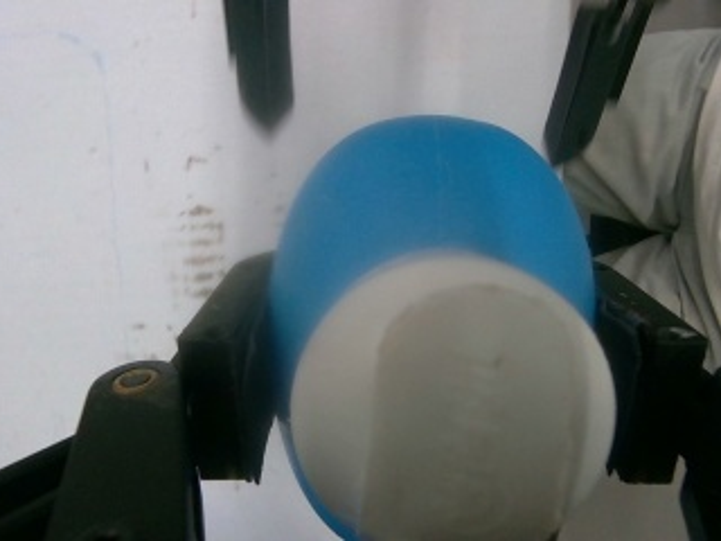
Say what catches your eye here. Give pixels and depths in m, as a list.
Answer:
- blue bottle [433,213]: 0.076 m

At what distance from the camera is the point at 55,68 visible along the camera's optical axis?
1.072 feet

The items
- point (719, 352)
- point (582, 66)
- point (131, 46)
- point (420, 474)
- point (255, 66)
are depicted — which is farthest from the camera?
point (719, 352)

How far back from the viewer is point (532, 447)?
6.7cm

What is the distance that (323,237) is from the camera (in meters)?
0.081

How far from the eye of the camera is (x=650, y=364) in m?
0.074

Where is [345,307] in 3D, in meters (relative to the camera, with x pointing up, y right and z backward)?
(-0.005, -0.002, -0.069)

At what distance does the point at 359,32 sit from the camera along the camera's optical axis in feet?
1.006

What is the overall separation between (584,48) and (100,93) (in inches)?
12.71

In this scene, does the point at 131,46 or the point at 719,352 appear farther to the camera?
the point at 719,352

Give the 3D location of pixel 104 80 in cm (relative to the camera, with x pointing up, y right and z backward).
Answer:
(12.7, -17.0, -32.5)

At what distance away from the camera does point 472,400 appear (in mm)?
66

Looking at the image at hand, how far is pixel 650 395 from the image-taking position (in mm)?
75

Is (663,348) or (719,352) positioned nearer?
(663,348)

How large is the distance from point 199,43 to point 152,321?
19.0 cm

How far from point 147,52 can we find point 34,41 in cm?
7.8

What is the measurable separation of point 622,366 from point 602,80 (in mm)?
66

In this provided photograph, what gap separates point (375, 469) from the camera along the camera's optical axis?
6.8 centimetres
